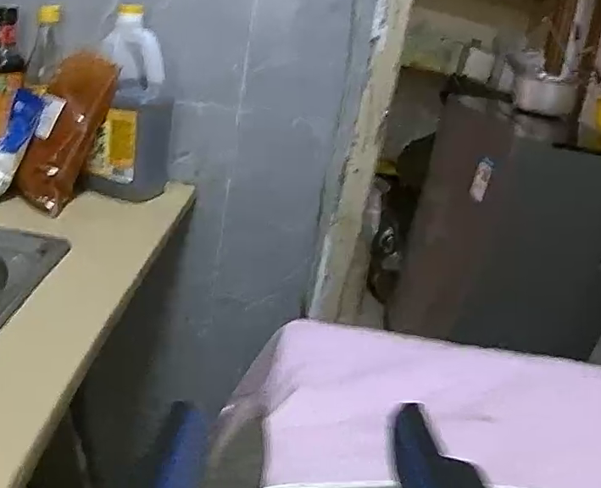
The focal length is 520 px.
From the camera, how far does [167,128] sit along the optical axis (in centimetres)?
66.0

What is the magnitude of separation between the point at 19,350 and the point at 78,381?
0.058 m

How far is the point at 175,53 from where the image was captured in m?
0.673

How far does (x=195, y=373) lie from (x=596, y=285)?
103.8cm

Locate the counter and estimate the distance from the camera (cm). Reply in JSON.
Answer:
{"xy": [33, 371], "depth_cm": 35.8}

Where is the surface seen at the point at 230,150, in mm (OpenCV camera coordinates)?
(-99, -134, 730)

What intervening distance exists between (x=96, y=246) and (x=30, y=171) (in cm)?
15.3

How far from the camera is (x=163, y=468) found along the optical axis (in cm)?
9.0

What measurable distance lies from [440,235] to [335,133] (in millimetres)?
807

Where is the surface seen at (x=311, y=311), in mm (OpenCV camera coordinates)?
(18, 109, 843)

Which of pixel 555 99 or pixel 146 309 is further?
pixel 555 99

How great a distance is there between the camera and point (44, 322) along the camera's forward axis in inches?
16.28

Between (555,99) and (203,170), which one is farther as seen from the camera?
(555,99)

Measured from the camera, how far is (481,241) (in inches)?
46.14

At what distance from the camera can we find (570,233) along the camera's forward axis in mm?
1158

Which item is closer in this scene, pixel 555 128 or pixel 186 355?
pixel 186 355

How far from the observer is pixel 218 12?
2.126 ft

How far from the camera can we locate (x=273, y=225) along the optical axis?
77.9cm
